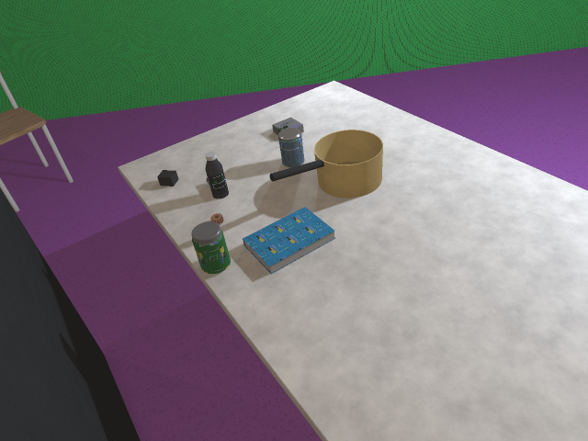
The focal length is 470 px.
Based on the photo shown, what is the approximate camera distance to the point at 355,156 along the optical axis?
149.1cm

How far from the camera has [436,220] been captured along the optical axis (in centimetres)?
124.1

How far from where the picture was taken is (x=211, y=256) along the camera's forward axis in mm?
1139

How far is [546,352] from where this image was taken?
35.77 inches

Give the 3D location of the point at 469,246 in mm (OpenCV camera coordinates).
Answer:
(433, 64, 1154)

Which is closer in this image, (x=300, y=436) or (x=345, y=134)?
(x=345, y=134)

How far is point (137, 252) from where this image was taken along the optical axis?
2550 millimetres

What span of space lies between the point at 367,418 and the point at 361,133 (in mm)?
857

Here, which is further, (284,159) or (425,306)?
(284,159)

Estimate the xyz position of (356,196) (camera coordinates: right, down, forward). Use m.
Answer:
(0.182, -0.070, 1.358)

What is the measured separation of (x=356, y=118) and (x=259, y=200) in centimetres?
57.0

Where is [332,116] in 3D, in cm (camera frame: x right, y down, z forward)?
(14.4, -39.3, 177.0)

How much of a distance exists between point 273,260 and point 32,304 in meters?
0.541

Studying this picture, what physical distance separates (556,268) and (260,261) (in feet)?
2.278

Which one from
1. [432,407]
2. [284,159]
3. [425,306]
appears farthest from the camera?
[284,159]

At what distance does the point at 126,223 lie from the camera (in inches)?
108.79

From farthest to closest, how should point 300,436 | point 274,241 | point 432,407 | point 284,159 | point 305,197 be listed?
point 300,436
point 284,159
point 305,197
point 274,241
point 432,407

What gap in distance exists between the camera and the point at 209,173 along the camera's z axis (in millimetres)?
1379

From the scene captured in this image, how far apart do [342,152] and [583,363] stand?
0.867 metres

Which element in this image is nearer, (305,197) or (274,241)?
(274,241)

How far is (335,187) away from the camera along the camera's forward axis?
53.26 inches

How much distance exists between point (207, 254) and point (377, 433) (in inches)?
21.80

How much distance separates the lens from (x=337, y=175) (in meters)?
1.318
